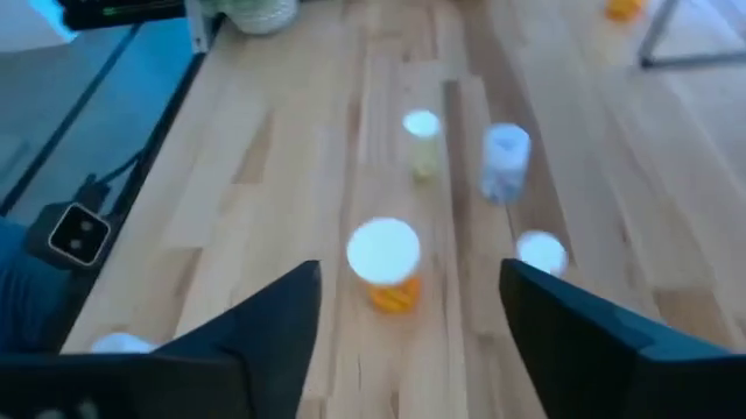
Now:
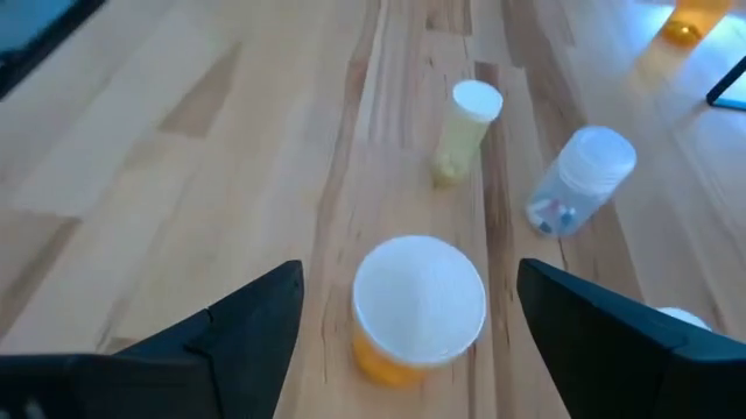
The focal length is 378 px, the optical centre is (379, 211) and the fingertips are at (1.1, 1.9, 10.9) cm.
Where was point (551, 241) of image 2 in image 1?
[500, 206]
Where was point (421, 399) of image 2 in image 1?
[414, 315]
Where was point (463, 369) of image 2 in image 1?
[439, 293]
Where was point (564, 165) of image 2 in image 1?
[489, 156]
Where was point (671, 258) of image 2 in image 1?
[594, 201]
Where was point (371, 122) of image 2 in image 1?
[368, 148]
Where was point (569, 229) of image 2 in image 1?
[511, 194]
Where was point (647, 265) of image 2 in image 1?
[573, 209]
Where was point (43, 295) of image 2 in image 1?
[193, 293]
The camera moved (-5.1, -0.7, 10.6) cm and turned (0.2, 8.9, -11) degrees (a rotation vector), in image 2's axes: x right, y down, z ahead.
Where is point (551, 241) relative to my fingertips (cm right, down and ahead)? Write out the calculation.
Same point in image 1: (500, 206)
Lens distortion: small
Corrected for the turn = (500, 206) rotated by (-0.2, -8.9, 11) degrees = (437, 224)
Disparity in x = 437 - 551 = -114 px
Pixels from centre = 437 - 379 = 58 px
Depth = (focal length × move right - pixels from centre × move ahead) / disparity = (378 × (-5.1) - 58 × 10.6) / (-114) = (-1927.8 - 614.8) / (-114) = -2542.6 / (-114) = 22.3 cm
Right of the camera = (x - centre x) × depth / focal length = (551 - 379) × 22.3 / 378 = 10.1 cm
Down from the camera = (y - centre y) × depth / focal length = (241 - 211) × 22.3 / 378 = 1.8 cm
From the fingertips = (right, down, depth) - fingertips = (10.1, 1.8, 22.3) - (1.1, 1.9, 10.9) = (9.0, -0.1, 11.4) cm
Between the fingers? no
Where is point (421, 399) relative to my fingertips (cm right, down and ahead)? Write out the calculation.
Same point in image 1: (414, 315)
Lens distortion: small
Corrected for the turn = (414, 315) rotated by (-0.2, -8.9, 11) degrees = (335, 316)
Disparity in x = 335 - 421 = -86 px
Pixels from centre = 335 - 379 = -44 px
Depth = (focal length × move right - pixels from centre × move ahead) / disparity = (378 × (-5.1) - (-44) × 10.6) / (-86) = (-1927.8 - (-466.4)) / (-86) = -1461.4 / (-86) = 17.0 cm
Right of the camera = (x - centre x) × depth / focal length = (421 - 379) × 17.0 / 378 = 1.9 cm
Down from the camera = (y - centre y) × depth / focal length = (399 - 211) × 17.0 / 378 = 8.5 cm
From the fingertips = (right, down, depth) - fingertips = (1.9, 8.5, 17.0) - (1.1, 1.9, 10.9) = (0.8, 6.6, 6.1) cm
Between the fingers? no
